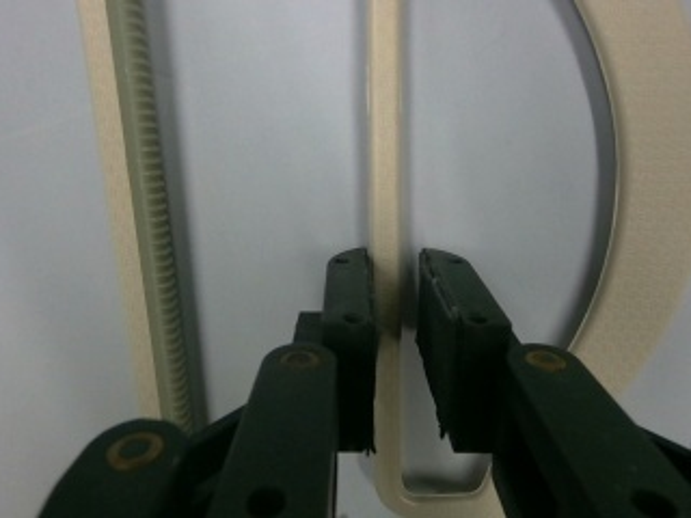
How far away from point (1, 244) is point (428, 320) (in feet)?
0.34

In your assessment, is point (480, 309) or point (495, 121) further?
point (495, 121)

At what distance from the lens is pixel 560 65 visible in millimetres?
97

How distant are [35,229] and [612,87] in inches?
5.25

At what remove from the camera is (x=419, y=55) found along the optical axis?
3.86 inches

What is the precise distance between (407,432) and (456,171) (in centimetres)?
5.9

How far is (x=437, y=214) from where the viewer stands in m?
0.10

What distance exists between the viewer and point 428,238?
10.6cm

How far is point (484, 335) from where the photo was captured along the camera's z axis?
0.224 feet

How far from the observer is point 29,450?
5.00 inches

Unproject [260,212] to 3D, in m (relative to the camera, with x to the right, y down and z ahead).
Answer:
(-0.019, -0.011, 0.108)

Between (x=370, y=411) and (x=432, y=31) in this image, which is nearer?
(x=370, y=411)

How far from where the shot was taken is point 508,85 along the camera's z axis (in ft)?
0.32

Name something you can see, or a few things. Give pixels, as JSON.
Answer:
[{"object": "hanger", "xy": [383, 162]}]

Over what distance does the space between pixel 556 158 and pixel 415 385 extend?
58 mm

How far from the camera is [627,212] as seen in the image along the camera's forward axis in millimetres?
101

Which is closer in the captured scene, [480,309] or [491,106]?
[480,309]

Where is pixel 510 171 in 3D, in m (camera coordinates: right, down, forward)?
(0.036, -0.019, 0.102)
